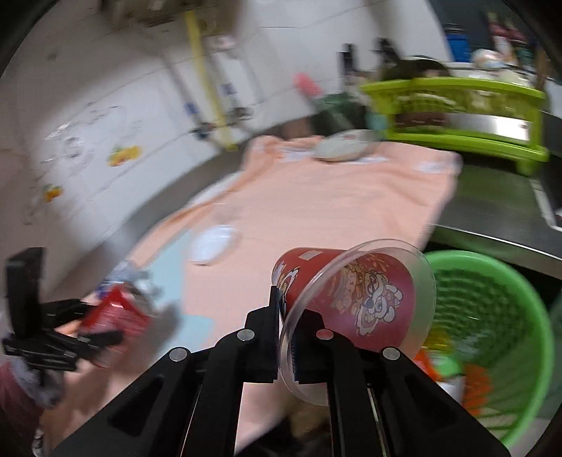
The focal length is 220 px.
(1) Who is nearer to the camera, the spot at pixel (x=211, y=264) or the spot at pixel (x=179, y=326)?
Solution: the spot at pixel (x=179, y=326)
(2) Tell me if the spot at pixel (x=138, y=369) is farther away than the spot at pixel (x=162, y=165). True or false?
Solution: false
(3) What is the distance between the camera and the spot at pixel (x=286, y=247) in inches?
Solution: ~12.1 in
